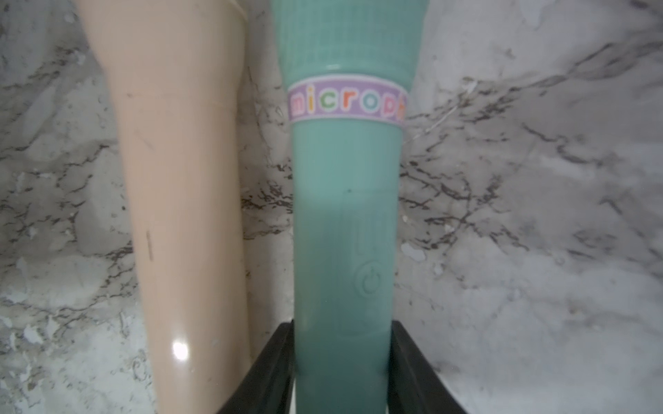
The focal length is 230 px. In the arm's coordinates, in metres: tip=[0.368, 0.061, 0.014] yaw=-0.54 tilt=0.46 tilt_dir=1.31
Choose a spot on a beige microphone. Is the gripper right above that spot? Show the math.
Beige microphone: pixel (166, 46)
Where the gripper would land: (336, 328)
Offset right in the image ≈ -0.043 m
Offset up in the image ≈ 0.092 m
Image right, in the arm's axes = (cos(yaw), sin(yaw)) = (cos(-0.54), sin(-0.54)) = (0.858, -0.514)
Image up, in the arm's axes = (-sin(yaw), cos(yaw)) = (0.514, 0.858)
Move = offset right · image right + offset up · image up = -0.043 · (0.858, -0.514) + 0.092 · (0.514, 0.858) = (0.010, 0.101) m
New position = tip + move = (0.368, 0.061) + (0.010, 0.101) = (0.378, 0.162) m
Distance to move = √(0.010² + 0.101²) = 0.101 m
Lined up (within 0.02 m)? 0.101 ≥ 0.02, so no
